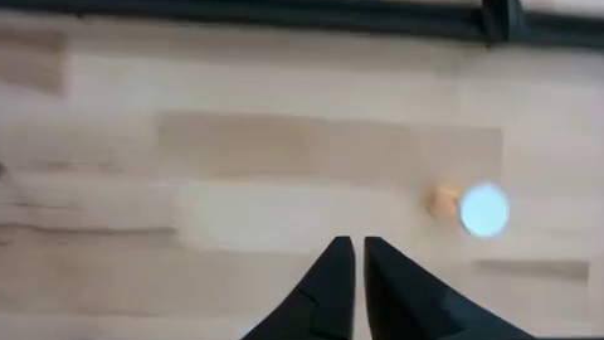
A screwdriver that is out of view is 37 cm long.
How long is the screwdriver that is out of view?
The screwdriver is 37 cm long.
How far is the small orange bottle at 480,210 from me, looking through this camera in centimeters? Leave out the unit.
20.1
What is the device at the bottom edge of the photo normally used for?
Gripping and picking up objects
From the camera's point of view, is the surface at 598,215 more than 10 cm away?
yes
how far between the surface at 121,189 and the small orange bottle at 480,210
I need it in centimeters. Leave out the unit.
21.1
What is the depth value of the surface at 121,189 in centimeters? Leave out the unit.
26.2
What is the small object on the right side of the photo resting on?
A light wood-look surface
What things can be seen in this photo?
Wood-look surface, small orange object with pale round top, black bar, black gripper jaws
